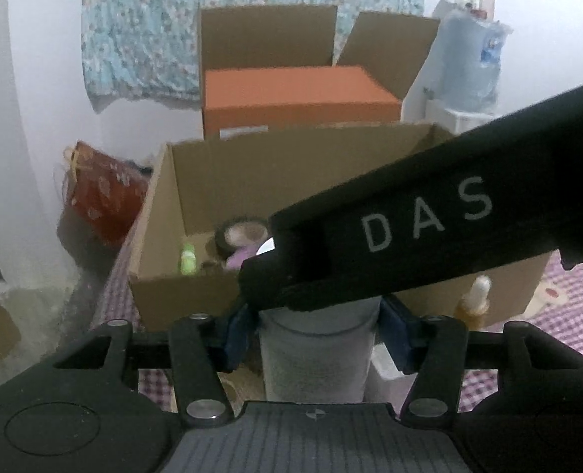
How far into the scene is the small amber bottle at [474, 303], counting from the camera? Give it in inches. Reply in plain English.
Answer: From the lens, the small amber bottle at [474, 303] is about 7.9 in away.
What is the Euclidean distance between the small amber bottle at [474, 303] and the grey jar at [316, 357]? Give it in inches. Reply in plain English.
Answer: As the crow flies, the small amber bottle at [474, 303] to the grey jar at [316, 357] is 5.0 in.
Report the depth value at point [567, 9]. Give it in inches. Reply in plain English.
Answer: Relative to the camera, point [567, 9] sits at a depth of 51.6 in.
